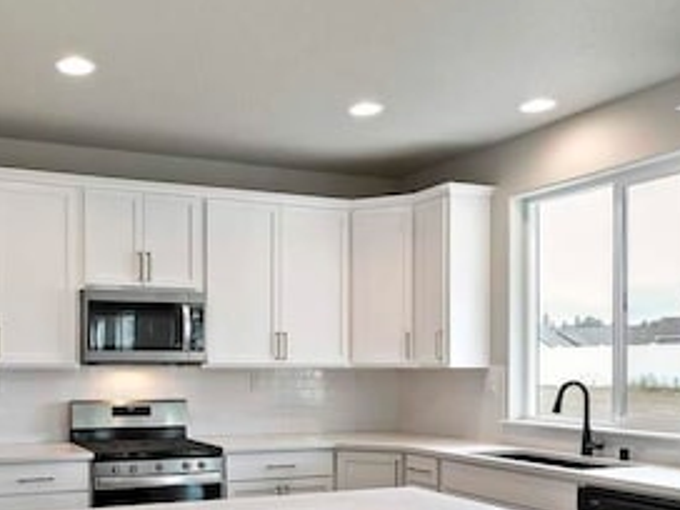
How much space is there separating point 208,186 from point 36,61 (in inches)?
70.5

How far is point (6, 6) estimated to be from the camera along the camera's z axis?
9.07 feet

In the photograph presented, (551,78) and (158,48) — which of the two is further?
(551,78)

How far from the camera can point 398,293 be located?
496cm

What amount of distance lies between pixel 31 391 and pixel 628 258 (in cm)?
331

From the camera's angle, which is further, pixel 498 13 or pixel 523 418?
pixel 523 418

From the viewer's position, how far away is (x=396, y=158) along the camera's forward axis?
5271 millimetres

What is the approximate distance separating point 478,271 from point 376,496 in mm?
2438

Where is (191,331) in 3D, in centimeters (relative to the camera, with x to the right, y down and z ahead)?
(-88, 45, 437)

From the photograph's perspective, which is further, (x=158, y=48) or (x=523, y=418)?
(x=523, y=418)

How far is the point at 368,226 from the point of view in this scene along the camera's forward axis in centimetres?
511

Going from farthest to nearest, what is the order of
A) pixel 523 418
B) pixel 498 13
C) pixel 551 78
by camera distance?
pixel 523 418
pixel 551 78
pixel 498 13

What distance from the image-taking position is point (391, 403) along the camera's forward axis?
18.1ft

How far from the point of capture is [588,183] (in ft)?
14.5

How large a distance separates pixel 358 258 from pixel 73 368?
78.0 inches

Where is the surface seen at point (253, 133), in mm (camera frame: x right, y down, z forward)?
(-526, -690, 4524)

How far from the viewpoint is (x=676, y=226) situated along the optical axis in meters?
3.99

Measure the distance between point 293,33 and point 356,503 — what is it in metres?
1.87

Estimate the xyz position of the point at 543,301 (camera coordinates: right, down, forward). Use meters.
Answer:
(1.14, 0.30, 4.71)

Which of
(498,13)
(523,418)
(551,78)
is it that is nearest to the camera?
(498,13)

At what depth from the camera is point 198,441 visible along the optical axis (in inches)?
175

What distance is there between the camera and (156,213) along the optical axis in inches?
174

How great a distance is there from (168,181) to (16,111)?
3.96ft
